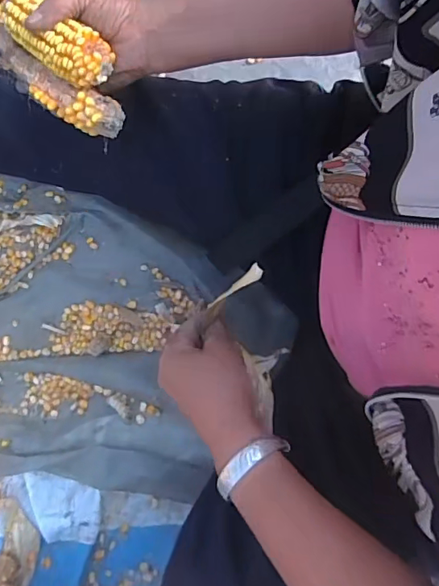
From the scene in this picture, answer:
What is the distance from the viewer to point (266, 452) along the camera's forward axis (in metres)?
0.373

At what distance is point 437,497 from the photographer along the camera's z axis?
0.302 meters

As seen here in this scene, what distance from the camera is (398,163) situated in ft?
0.986

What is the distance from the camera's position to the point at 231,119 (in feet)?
1.525

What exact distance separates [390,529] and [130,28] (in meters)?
0.439

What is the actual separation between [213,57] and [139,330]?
0.348 metres

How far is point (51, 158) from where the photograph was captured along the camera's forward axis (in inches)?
19.30

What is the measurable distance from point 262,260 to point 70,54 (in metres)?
0.282

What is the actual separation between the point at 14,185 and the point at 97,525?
16.24 inches

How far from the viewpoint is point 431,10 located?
26.6 centimetres

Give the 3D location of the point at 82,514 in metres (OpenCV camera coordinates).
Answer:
(-0.160, 0.234, 0.579)

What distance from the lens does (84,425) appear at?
0.592 m

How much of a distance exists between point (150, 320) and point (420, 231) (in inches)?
15.03

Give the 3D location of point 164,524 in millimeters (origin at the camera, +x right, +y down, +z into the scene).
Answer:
(-71, 249, 608)

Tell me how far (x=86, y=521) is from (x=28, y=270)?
0.288 metres

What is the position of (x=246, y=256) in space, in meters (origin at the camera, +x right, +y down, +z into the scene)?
(0.025, -0.047, 0.518)

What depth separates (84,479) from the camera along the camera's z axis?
0.578 metres

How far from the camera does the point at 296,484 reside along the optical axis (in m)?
0.366
